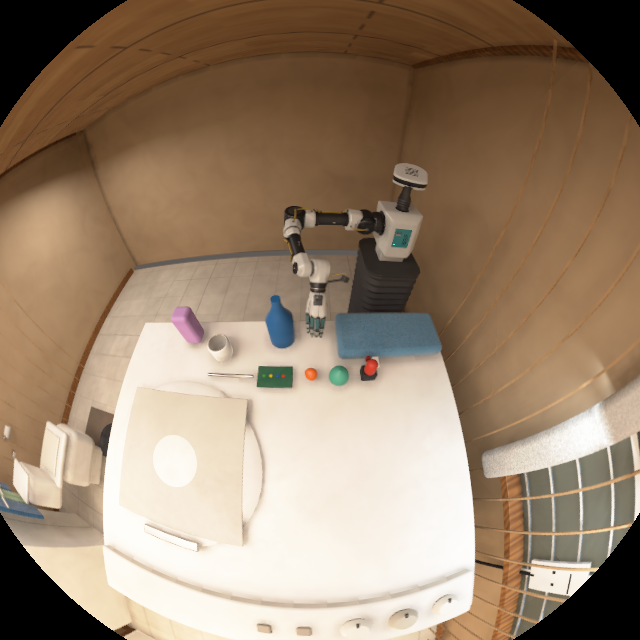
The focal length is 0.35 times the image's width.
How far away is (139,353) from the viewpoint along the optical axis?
0.881 m

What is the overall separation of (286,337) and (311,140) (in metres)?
2.157

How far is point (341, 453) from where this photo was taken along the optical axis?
68.5cm

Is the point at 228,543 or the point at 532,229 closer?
the point at 228,543

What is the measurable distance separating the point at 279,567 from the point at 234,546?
0.548ft

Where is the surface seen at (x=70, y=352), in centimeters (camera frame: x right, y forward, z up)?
(-305.2, 149.9, -39.8)

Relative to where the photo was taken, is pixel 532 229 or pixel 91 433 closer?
pixel 532 229

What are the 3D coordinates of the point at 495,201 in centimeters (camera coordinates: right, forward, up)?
(96.4, 84.9, 65.1)

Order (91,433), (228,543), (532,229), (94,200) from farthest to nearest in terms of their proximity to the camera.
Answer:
(94,200) > (91,433) > (532,229) > (228,543)

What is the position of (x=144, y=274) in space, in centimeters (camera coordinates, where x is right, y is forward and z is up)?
(-274.7, 272.7, 71.2)

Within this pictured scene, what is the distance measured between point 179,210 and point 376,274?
2.723m

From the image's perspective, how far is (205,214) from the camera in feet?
7.934

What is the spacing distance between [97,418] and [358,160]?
13.033ft

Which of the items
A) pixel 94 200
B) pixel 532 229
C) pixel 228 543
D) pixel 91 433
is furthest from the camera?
pixel 94 200

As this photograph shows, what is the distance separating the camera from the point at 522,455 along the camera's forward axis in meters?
0.506

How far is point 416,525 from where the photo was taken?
49.8 centimetres

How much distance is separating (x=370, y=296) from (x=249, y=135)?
6.971ft

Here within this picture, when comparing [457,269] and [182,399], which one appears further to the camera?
[457,269]

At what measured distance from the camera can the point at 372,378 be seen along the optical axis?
2.727 ft

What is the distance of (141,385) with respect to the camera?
78.1cm

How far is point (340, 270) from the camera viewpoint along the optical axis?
274.0 cm

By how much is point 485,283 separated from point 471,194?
57.9 cm

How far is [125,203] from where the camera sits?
78.78 inches
